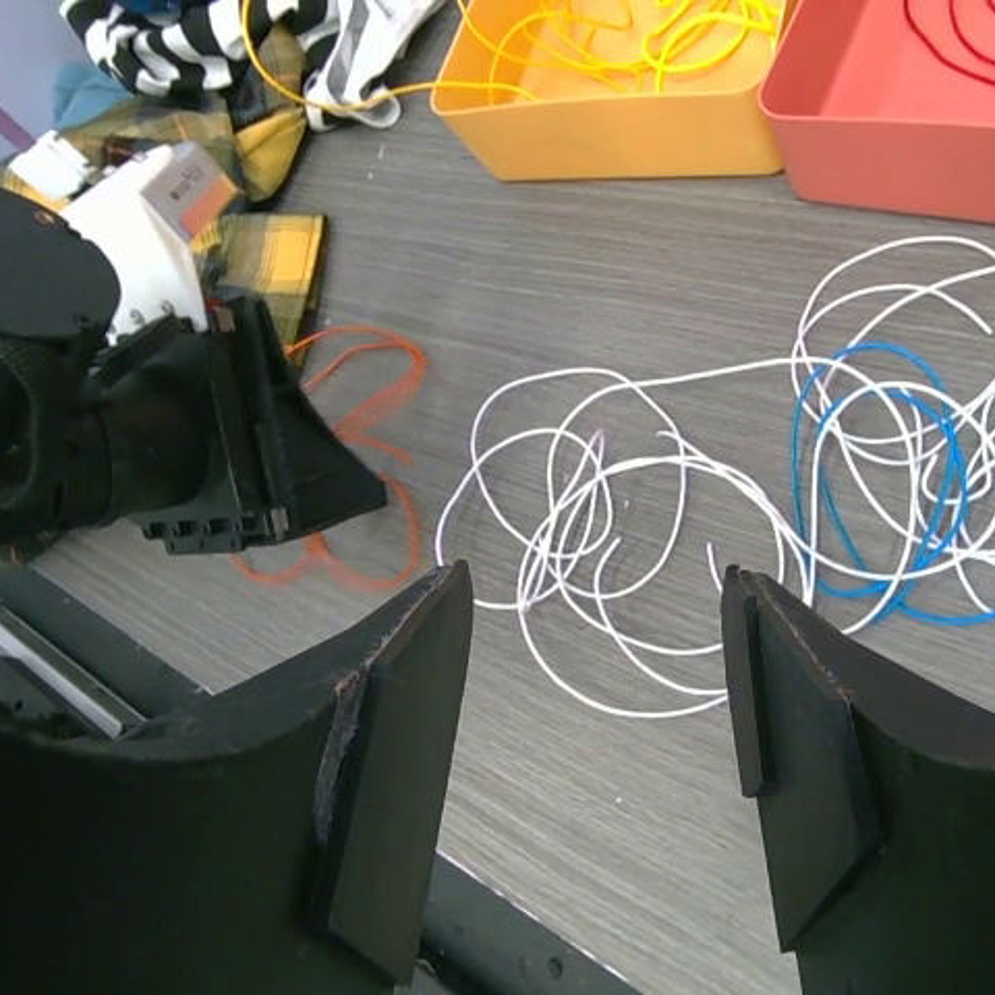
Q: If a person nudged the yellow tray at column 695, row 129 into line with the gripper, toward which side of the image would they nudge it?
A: left
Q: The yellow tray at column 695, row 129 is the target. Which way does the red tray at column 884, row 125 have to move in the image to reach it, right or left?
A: left
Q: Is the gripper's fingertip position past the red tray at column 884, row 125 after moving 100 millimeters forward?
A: Nope.
